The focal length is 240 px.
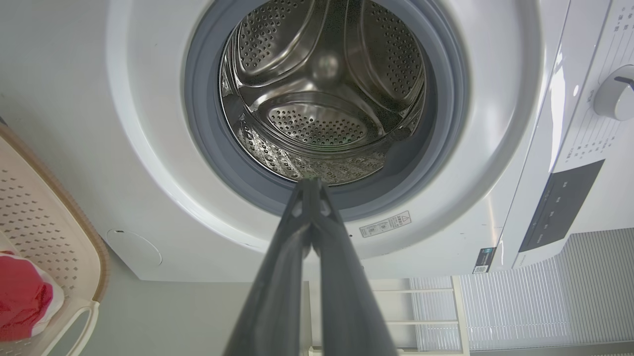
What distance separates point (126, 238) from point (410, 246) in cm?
51.1

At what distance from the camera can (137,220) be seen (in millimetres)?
418

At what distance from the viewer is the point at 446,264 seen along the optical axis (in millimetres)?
408

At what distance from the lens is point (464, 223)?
0.356 metres

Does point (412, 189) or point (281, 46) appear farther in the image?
point (281, 46)

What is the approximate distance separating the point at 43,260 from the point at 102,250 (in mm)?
94

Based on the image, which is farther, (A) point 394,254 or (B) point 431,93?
(A) point 394,254

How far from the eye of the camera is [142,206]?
15.67 inches

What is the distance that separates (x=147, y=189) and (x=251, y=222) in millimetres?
169

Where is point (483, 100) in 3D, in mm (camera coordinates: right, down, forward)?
(193, -82, 277)

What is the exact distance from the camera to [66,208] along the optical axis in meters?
0.317

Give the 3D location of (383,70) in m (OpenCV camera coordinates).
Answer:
(0.171, -0.255, 0.615)

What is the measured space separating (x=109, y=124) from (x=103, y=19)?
0.131m

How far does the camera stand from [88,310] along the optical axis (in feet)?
1.076

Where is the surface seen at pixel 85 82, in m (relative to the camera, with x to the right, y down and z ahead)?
(-0.281, -0.109, 0.289)

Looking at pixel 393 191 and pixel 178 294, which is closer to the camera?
pixel 393 191

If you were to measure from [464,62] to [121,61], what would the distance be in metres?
0.391

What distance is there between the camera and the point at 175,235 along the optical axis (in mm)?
428

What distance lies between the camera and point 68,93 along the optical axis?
0.982 ft

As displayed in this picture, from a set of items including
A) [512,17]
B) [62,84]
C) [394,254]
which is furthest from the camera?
[394,254]

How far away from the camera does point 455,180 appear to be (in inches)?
13.32

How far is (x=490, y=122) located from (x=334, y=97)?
440 millimetres

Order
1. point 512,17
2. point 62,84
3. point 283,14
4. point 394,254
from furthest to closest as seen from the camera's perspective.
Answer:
point 283,14
point 394,254
point 62,84
point 512,17
